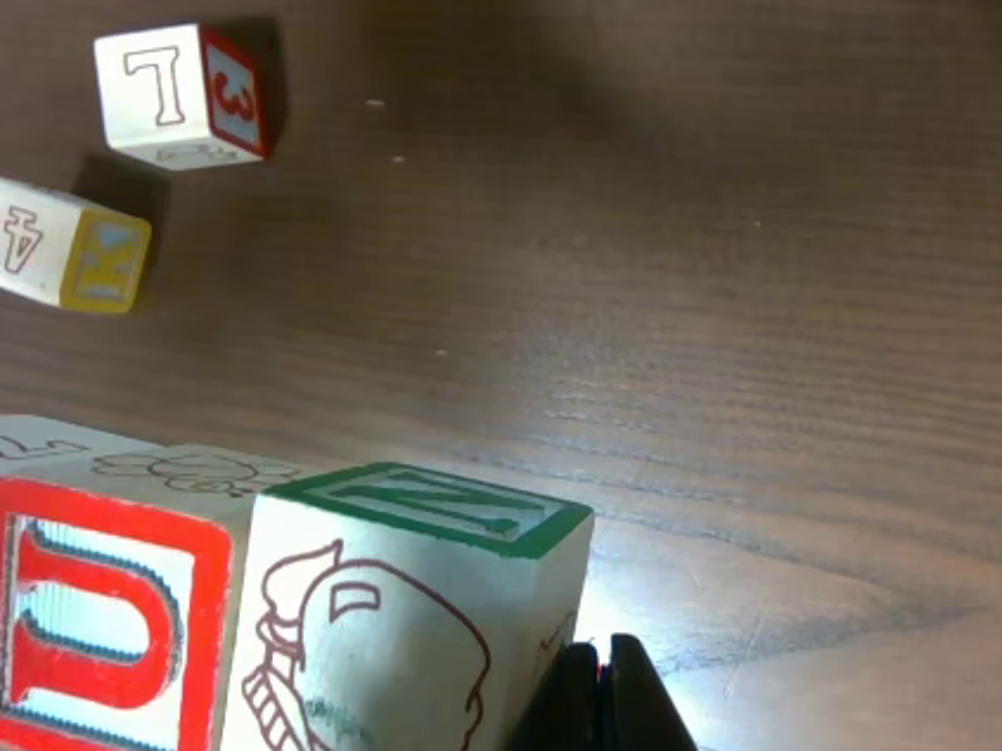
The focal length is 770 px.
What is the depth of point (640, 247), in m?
0.218
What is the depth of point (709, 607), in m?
0.227
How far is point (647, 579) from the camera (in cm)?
22.8
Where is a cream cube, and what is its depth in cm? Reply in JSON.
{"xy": [178, 86], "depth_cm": 20.0}
